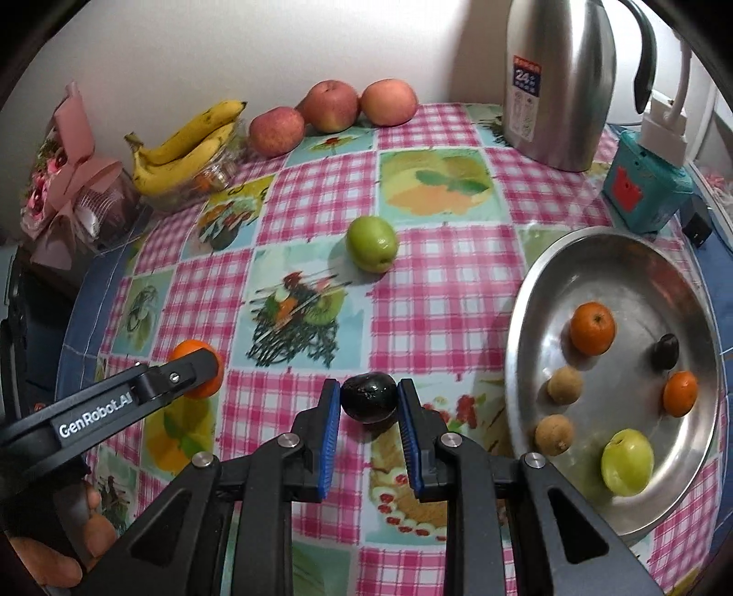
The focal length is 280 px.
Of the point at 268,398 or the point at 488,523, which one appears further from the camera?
the point at 268,398

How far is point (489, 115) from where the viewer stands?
0.286 m

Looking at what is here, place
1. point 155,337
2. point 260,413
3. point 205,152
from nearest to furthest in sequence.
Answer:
point 260,413, point 155,337, point 205,152

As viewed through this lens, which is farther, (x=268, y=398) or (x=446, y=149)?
(x=446, y=149)

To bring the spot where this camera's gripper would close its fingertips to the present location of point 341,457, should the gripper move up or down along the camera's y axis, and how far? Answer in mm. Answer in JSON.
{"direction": "down", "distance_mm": 60}

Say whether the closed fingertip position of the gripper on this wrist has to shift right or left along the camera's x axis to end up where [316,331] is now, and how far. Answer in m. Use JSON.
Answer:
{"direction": "left", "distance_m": 0.039}

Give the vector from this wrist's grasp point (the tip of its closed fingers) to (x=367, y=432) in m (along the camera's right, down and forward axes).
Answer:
(0.000, 0.041, 0.047)

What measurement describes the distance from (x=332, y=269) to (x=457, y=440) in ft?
0.605

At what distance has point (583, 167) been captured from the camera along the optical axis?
214 mm

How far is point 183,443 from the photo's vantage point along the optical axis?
7.85 inches

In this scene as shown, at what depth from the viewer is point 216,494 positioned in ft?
0.178

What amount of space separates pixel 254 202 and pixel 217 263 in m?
0.086

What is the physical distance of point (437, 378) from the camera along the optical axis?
18.0 cm

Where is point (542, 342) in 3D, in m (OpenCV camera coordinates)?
(0.123, 0.019, 0.168)

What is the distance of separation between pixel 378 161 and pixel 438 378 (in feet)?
0.765

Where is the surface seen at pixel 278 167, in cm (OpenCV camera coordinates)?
(-11.4, -19.4, 31.9)

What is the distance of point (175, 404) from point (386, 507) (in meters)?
0.211

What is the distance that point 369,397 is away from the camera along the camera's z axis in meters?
0.120

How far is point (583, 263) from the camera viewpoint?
16.9cm

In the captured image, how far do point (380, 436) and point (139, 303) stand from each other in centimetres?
34.8

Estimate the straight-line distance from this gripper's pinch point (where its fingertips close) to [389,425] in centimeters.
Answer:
6.0

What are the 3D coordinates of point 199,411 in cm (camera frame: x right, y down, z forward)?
(-14.8, 8.5, 20.9)

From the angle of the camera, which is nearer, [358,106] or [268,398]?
[268,398]

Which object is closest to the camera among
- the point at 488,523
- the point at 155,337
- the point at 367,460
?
the point at 488,523

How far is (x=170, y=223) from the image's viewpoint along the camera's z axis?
0.337 m

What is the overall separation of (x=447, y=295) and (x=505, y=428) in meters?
0.104

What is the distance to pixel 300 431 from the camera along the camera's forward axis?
0.082 meters
